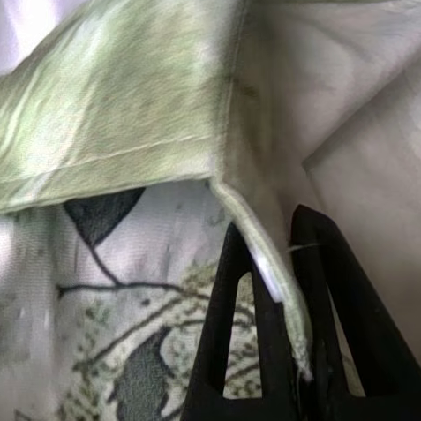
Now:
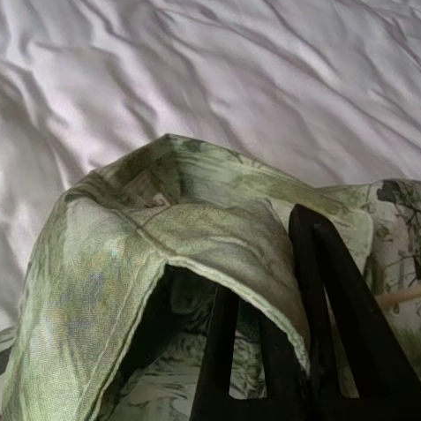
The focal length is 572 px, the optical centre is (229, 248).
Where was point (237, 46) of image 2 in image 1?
out of view
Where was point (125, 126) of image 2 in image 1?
out of view
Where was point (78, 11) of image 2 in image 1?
out of view
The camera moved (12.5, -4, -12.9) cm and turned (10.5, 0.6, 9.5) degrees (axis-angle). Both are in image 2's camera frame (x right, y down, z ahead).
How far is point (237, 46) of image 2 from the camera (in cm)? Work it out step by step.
Same point in image 1: out of view, so can't triangulate
Estimated depth ≈ 48.2 cm
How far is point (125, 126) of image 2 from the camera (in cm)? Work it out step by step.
Same point in image 1: out of view, so can't triangulate
Estimated depth ≈ 40.4 cm
